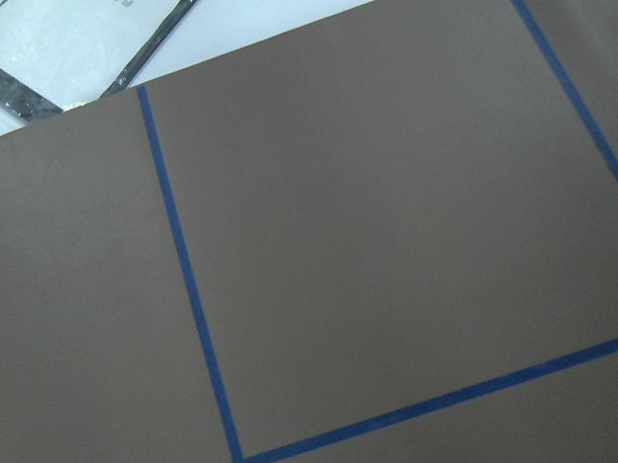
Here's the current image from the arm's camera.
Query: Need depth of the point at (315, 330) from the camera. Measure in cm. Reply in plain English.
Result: The point at (315, 330) sits 40.9 cm from the camera.
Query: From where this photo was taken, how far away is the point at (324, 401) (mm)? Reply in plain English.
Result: The range from the camera to the point at (324, 401) is 393 mm.
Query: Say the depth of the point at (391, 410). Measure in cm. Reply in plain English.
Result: The camera is separated from the point at (391, 410) by 38.4 cm.
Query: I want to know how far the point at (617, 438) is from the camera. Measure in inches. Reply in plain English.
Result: The range from the camera to the point at (617, 438) is 14.0 in.
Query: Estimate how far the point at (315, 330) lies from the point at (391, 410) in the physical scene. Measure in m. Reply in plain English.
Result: Between the point at (391, 410) and the point at (315, 330), the distance is 0.092 m.
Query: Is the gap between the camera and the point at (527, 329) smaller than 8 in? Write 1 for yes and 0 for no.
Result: 0
